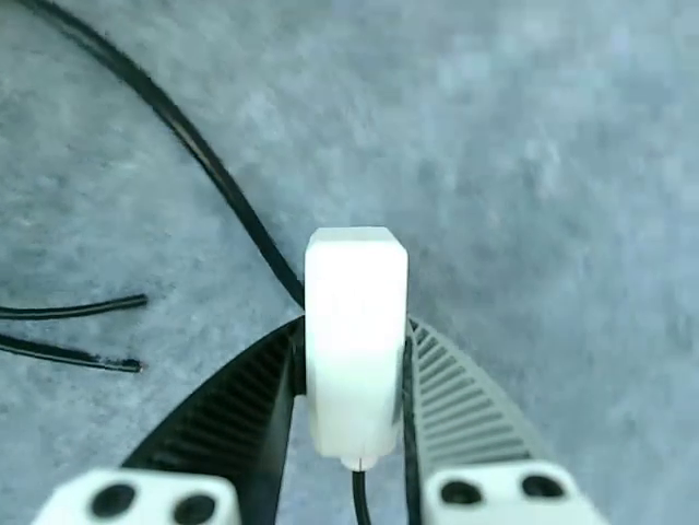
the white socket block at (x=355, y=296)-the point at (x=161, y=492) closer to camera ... The point at (x=161, y=492)
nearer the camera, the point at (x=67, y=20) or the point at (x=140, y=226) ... The point at (x=67, y=20)
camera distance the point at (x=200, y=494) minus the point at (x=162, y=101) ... -4.9 cm
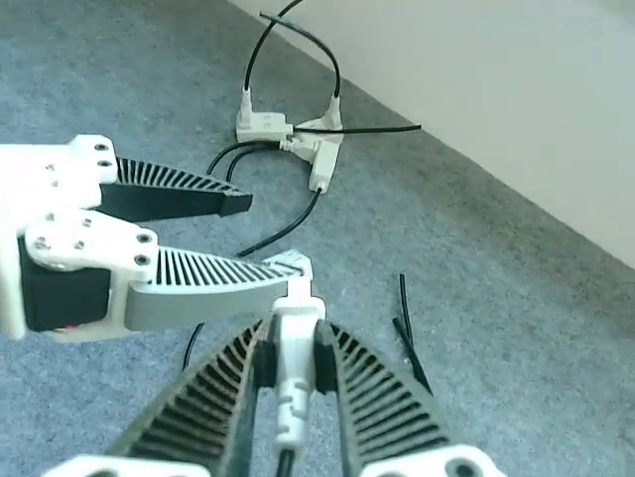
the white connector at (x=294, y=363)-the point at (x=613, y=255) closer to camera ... The white connector at (x=294, y=363)
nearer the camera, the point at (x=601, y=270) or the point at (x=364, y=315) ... The point at (x=364, y=315)
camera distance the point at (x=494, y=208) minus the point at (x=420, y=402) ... 40.8 cm
